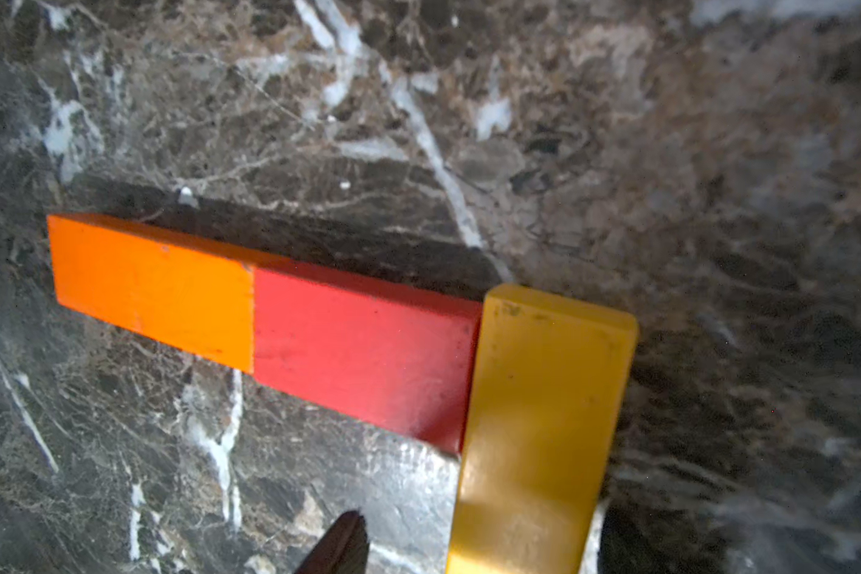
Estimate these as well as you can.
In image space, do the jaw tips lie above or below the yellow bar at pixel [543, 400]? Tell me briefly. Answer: The jaw tips appear below the yellow bar at pixel [543, 400] in the 2D image.
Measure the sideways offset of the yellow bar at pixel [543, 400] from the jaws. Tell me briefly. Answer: For the yellow bar at pixel [543, 400]: 1.2 cm right.
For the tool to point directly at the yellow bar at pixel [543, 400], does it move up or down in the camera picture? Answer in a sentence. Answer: Nudge it up.
